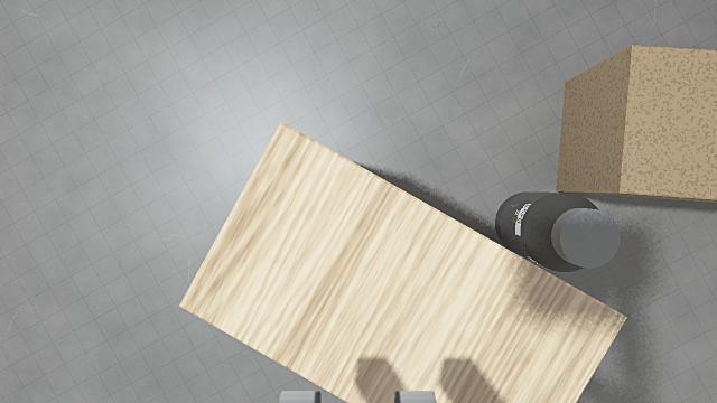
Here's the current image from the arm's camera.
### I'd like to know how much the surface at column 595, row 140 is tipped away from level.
90 deg

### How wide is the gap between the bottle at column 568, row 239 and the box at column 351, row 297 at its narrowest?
0.2 in

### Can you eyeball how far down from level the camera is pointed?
88 deg

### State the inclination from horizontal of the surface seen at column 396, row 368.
0 deg

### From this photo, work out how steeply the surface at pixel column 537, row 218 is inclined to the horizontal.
66 deg

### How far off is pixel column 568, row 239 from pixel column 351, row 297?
5.4 in

